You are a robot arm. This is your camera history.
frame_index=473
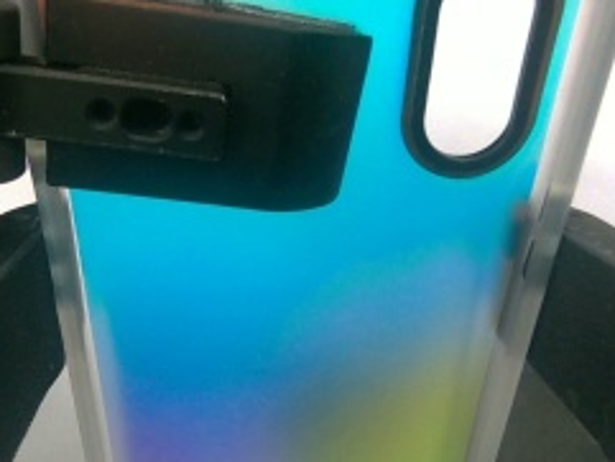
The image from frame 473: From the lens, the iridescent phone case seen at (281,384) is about 0.097 m away.
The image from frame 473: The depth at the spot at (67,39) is 0.062 m.
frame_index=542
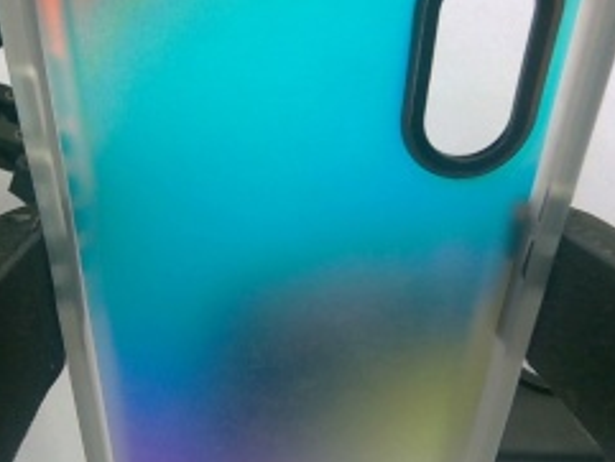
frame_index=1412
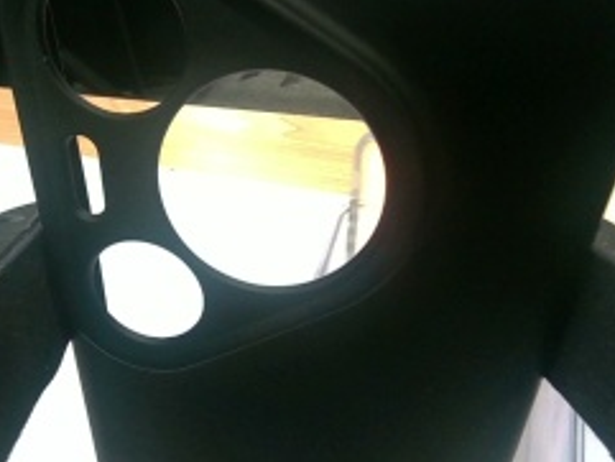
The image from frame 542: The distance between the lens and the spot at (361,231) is 0.088 m.
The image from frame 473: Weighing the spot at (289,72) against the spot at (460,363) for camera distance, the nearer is the spot at (289,72).
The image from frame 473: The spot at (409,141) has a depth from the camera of 0.080 m.
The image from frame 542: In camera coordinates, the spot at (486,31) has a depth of 0.320 m.
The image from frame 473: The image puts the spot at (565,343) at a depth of 0.090 m.
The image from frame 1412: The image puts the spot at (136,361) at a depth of 0.088 m.
